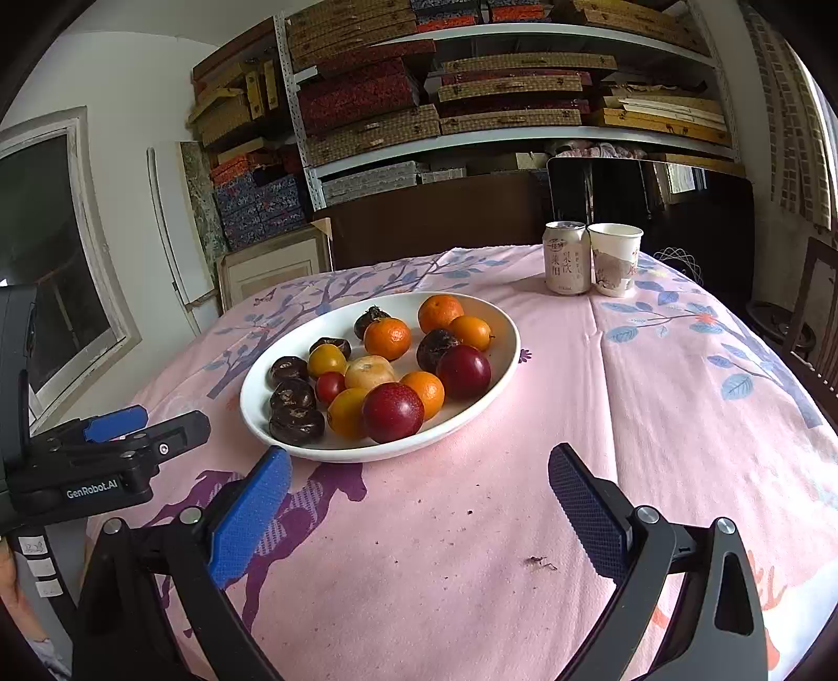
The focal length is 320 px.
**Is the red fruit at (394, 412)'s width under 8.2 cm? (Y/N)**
Y

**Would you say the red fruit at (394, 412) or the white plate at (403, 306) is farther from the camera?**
the white plate

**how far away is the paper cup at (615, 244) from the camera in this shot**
roughly 31.0 cm

